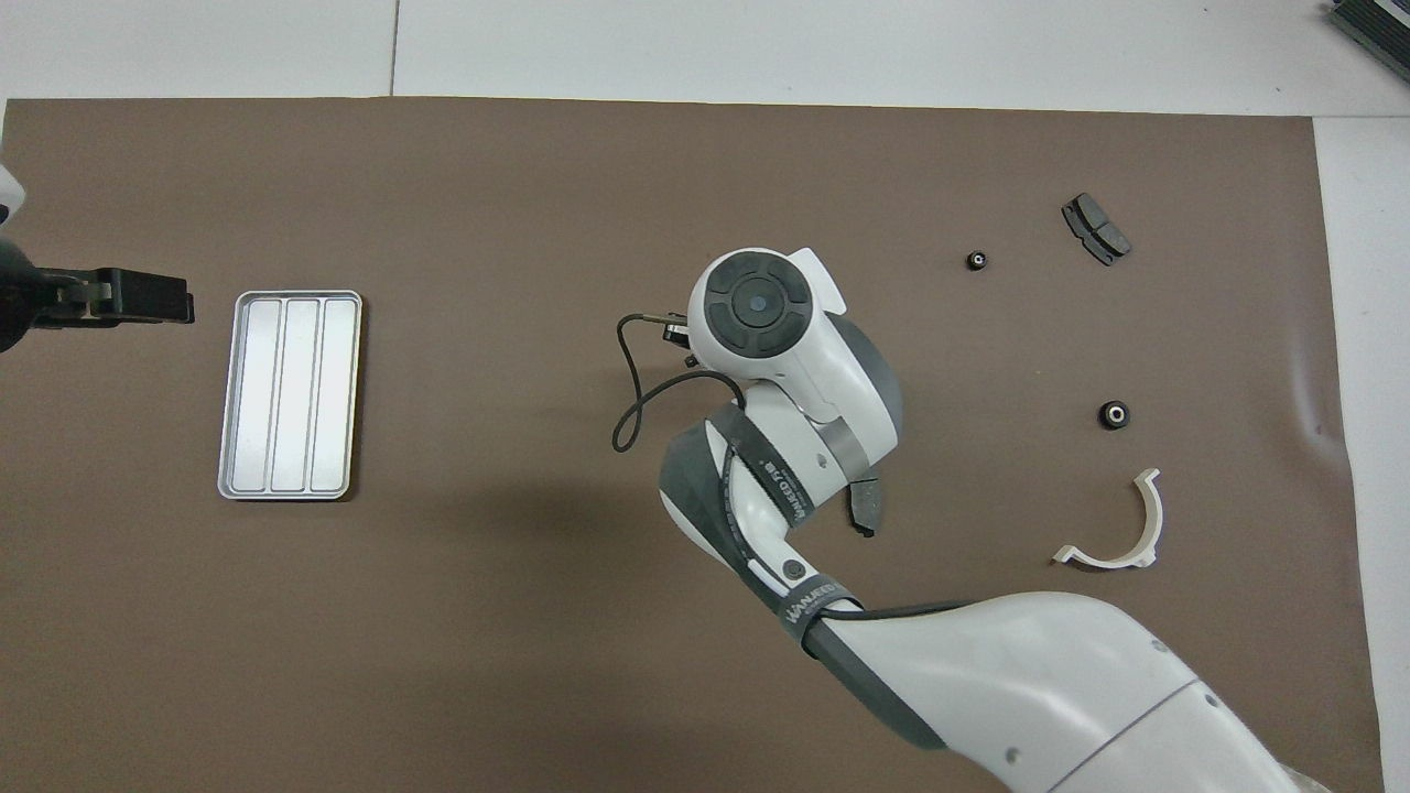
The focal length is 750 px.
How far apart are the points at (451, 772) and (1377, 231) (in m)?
1.253
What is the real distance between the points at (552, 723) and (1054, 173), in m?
0.872
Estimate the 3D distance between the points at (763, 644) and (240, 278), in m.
0.744
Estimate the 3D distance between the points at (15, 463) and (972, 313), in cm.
111.6
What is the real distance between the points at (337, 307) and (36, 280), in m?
0.473
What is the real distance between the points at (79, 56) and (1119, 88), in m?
1.298
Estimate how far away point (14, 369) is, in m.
0.881
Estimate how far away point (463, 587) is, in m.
0.849
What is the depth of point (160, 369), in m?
0.881
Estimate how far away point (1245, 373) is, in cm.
88.7
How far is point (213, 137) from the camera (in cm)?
92.4
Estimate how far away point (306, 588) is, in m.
0.840
